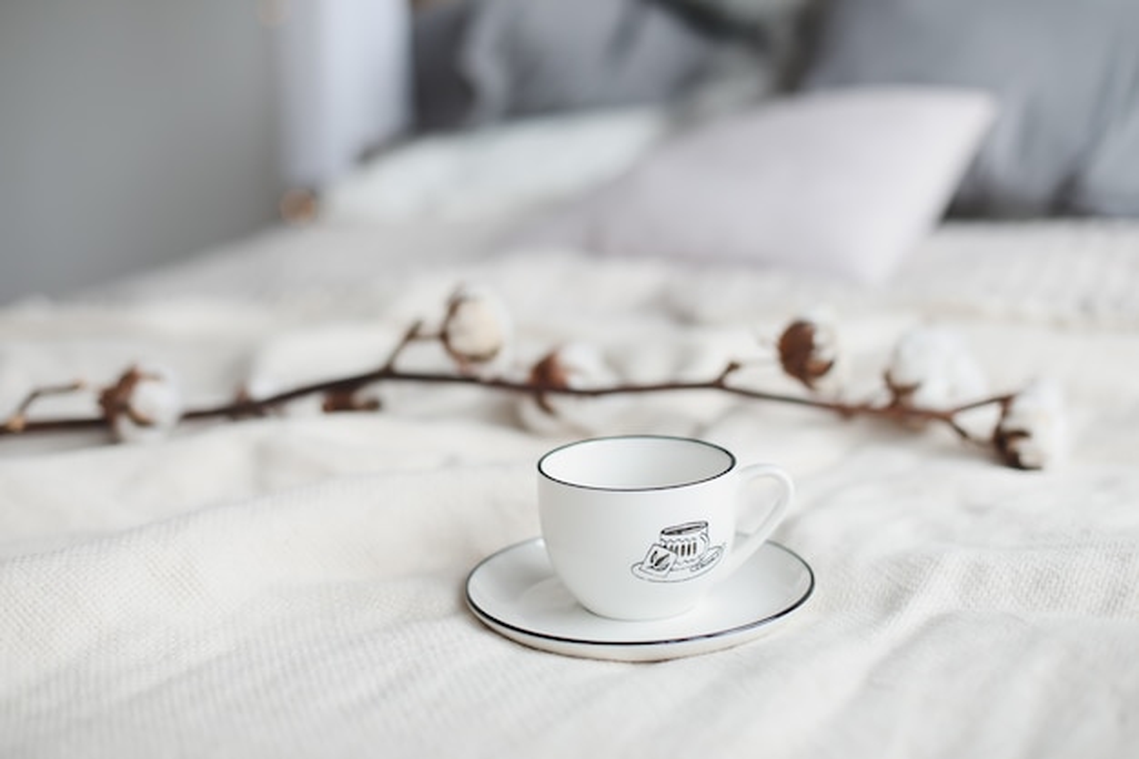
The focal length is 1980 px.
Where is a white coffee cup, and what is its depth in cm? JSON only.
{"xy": [648, 521], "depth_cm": 84.6}
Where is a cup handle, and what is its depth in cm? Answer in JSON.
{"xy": [766, 521], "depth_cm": 89.5}
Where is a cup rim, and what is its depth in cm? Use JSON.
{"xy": [635, 437], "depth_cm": 91.6}
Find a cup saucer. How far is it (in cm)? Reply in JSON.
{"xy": [586, 634], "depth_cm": 85.0}
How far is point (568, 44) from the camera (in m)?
2.221
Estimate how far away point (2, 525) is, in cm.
100.3
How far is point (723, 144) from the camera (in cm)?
175.0
